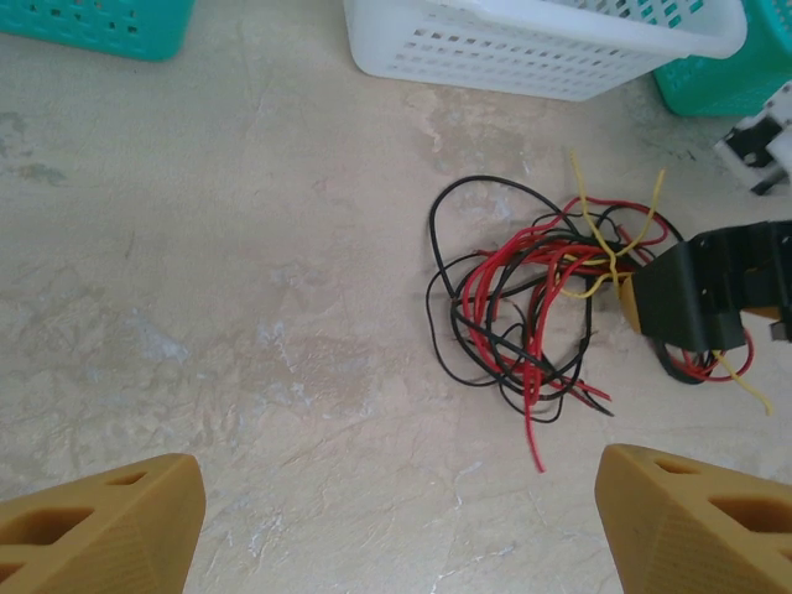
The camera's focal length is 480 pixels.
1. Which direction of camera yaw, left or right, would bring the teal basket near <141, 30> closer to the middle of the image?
left
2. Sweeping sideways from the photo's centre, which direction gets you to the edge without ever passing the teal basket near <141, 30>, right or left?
right
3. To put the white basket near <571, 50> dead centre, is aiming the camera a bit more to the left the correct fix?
no
